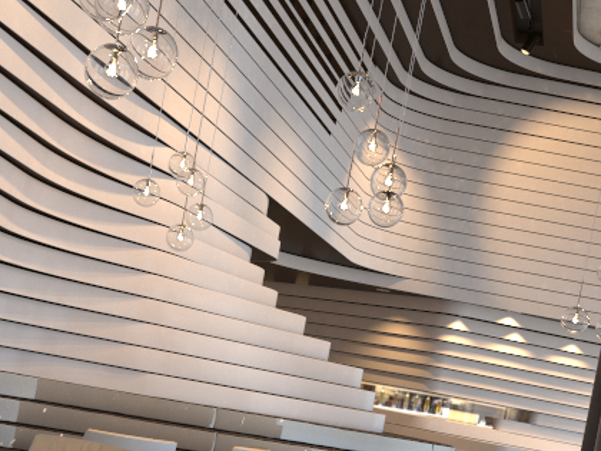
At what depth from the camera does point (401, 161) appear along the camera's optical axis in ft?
56.1

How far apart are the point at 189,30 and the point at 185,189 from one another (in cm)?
199

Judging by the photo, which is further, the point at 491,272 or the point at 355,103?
the point at 491,272

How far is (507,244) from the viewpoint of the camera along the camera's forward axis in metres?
17.2

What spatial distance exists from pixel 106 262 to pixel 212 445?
5.15ft

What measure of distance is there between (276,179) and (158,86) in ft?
11.5

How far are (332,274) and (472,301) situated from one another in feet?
6.29

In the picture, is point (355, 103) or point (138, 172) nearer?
point (355, 103)

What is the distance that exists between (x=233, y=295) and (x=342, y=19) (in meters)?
4.54

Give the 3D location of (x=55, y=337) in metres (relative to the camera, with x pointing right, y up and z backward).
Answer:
(-1.75, -0.79, -8.92)

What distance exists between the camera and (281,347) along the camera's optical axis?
1052cm

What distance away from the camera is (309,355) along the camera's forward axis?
1083 cm

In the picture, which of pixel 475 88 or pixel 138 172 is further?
pixel 475 88

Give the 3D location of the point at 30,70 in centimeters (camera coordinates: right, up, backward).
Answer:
(-148, 83, -708)

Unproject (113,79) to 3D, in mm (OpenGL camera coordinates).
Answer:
(-573, 440, -3970)

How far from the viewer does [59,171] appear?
8.13 meters

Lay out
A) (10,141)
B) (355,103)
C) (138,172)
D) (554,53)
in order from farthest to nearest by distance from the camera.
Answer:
(554,53), (138,172), (10,141), (355,103)

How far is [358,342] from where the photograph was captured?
18.4 m

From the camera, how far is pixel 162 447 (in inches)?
261

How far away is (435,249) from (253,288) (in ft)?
22.2

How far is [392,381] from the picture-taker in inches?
710

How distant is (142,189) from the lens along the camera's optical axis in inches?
300

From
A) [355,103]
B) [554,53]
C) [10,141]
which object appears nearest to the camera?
[355,103]
